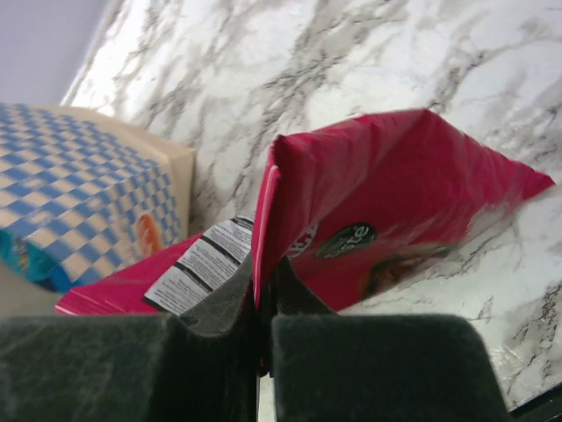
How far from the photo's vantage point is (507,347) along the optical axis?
0.817 feet

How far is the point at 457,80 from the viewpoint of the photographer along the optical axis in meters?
0.27

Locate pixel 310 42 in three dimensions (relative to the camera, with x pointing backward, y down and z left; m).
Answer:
(-0.349, -0.172, -0.028)

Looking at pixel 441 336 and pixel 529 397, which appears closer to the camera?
pixel 441 336

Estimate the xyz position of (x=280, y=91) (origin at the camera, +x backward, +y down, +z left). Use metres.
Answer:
(-0.368, -0.128, 0.002)

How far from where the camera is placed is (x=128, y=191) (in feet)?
1.01

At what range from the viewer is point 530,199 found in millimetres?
241

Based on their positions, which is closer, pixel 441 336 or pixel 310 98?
pixel 441 336

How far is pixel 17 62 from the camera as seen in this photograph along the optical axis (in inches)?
22.15

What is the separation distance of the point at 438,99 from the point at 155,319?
302 mm

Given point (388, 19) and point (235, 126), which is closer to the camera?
point (388, 19)

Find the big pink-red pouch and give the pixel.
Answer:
[386, 203]

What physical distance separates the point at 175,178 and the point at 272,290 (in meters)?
0.31

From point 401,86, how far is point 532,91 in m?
0.10

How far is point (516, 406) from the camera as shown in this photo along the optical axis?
0.802 feet

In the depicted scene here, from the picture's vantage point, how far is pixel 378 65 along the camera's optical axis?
1.016 ft

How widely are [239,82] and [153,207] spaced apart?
0.575 ft

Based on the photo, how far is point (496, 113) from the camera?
258 millimetres
